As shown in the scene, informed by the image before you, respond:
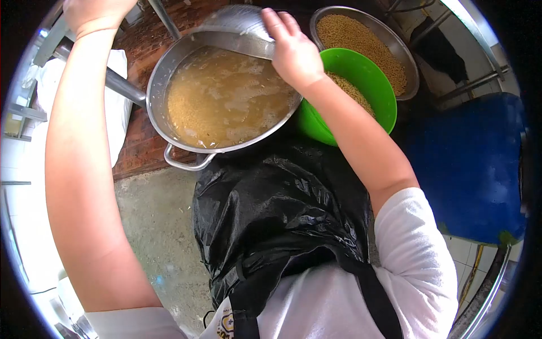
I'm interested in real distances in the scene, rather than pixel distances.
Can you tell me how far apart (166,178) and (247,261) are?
68.8cm

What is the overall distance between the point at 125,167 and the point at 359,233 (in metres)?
1.028

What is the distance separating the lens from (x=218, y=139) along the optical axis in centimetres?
42.7

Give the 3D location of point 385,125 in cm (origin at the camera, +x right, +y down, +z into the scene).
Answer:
(36.2, -14.5, 42.7)

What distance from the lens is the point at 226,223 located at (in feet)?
1.414

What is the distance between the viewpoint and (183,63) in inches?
16.80

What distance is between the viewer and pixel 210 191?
0.502 meters

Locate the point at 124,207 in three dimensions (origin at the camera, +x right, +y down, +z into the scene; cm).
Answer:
(-90.2, 21.8, 80.7)

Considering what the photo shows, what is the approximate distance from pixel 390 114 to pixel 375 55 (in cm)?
55.2

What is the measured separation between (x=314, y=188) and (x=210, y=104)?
36.2cm

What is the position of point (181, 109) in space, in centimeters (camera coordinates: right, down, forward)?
(-25.7, -19.0, 45.0)

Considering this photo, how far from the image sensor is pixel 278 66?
27.5cm

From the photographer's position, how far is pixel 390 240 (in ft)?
0.628

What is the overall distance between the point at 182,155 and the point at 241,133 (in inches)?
15.95

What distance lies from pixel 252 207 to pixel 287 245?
0.399ft

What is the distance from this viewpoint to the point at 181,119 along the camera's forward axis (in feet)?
1.491

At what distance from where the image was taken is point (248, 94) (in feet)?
1.395

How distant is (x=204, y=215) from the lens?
47.3 centimetres
